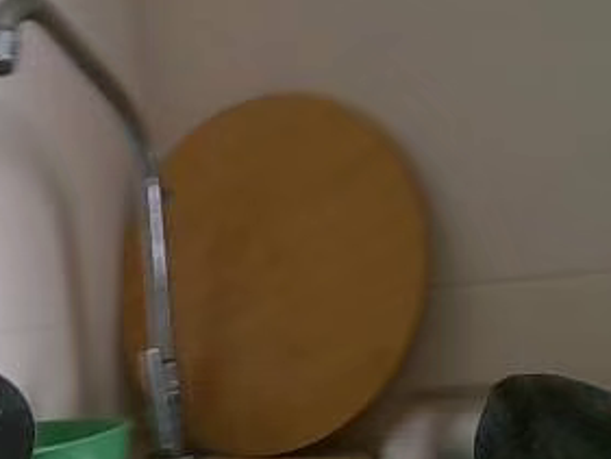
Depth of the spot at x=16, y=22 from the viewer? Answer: about 51.3 cm
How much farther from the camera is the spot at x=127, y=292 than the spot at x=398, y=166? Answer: about 10.5 cm
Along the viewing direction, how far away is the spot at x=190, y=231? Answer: about 74.6 cm
